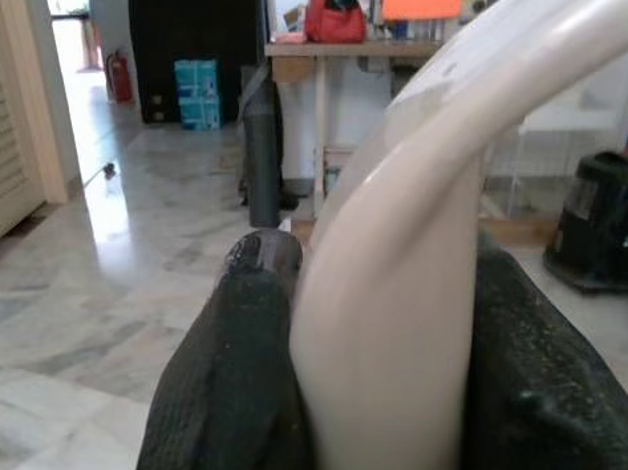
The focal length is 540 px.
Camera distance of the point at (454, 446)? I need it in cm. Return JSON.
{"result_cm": 6.3}
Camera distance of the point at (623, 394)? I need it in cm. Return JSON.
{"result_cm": 6.0}
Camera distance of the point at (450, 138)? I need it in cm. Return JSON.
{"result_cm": 6.3}
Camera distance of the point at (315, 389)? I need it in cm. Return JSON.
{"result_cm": 6.0}
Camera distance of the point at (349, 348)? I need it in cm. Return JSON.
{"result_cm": 5.7}
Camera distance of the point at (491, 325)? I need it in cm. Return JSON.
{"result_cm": 6.4}
